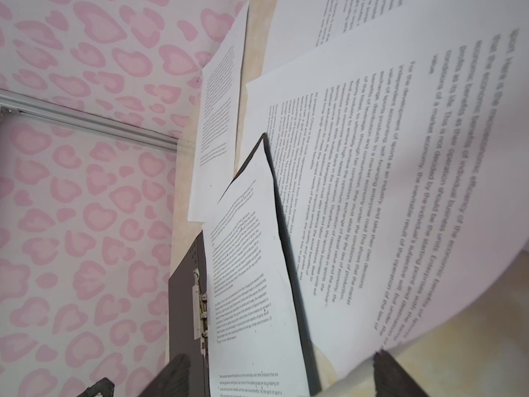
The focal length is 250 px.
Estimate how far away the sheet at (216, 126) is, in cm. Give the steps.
True size ≈ 29.0 cm
Opposite edges: (208, 217), (226, 34)
Size in pixels = √((226 − 208)² + (217 − 34)²) = 184 px
Distance = focal length × true size ÷ size in pixels = 250 × 29.0 ÷ 184 = 39.4 cm
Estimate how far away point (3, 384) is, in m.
0.513
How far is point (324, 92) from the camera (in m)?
0.201
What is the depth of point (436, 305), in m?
0.120
